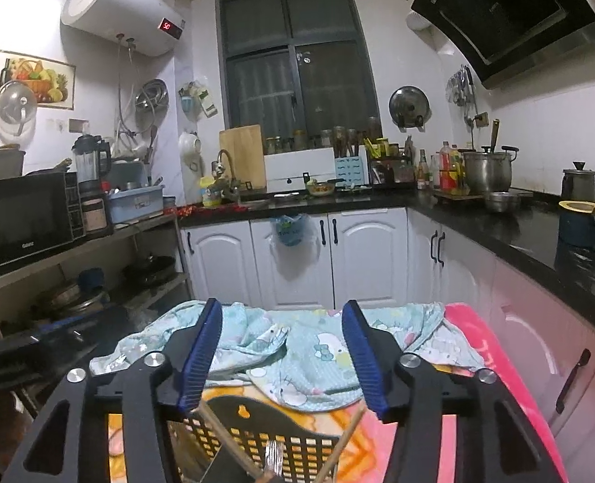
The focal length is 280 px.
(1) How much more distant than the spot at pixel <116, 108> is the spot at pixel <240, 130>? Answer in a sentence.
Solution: My estimate is 1.7 ft.
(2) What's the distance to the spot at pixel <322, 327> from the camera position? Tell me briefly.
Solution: 1.9 ft, roughly.
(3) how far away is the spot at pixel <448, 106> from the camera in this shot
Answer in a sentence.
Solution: That's 5.3 ft.
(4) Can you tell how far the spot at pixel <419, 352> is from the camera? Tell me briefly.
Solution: Close to 1.4 ft.
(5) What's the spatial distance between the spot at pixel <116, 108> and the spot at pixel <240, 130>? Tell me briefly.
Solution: Straight line: 2.9 ft.
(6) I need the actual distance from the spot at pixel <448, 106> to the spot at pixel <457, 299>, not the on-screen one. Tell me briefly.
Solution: Somewhere around 5.0 ft.
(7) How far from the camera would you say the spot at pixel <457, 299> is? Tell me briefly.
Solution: Estimated at 2.6 ft.
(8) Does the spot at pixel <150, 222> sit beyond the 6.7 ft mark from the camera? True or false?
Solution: false
